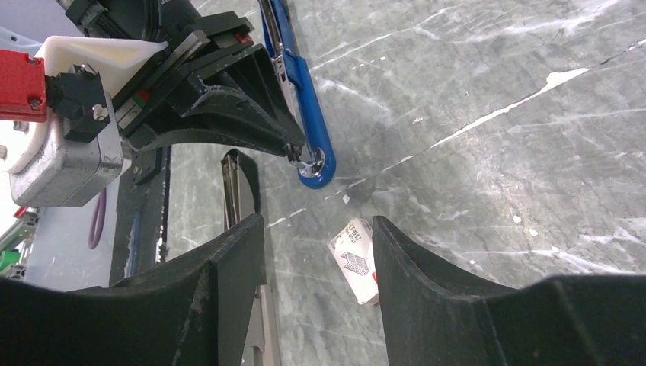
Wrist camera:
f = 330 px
Prompt: Depth to the spot at pixel (548,78), please. No need to be exact.
Response: 205 mm

Prompt: Please report the distance between the lens and the spot at pixel (228,204). No need to be exact.
Response: 311 mm

Prompt: Compute the norm of the vector from the spot at pixel (429,62) to the spot at pixel (548,78). No need to be exact.
Response: 86 mm

Prompt: how far away is the spot at pixel (429,62) from the camera in this shot
No need to be exact.
Response: 260 mm

Prompt: What depth would a depth sensor at the camera report for the spot at pixel (188,52)? No need to be exact.
Response: 161 mm

Prompt: I want to know how far the spot at pixel (490,223) is from the spot at pixel (188,52). No need to be exact.
Response: 193 mm

Prompt: Can you measure the spot at pixel (228,204) to the spot at pixel (292,159)? No need to be exact.
Response: 85 mm

Prompt: distance camera the spot at pixel (510,72)
No need to be exact.
Response: 220 mm

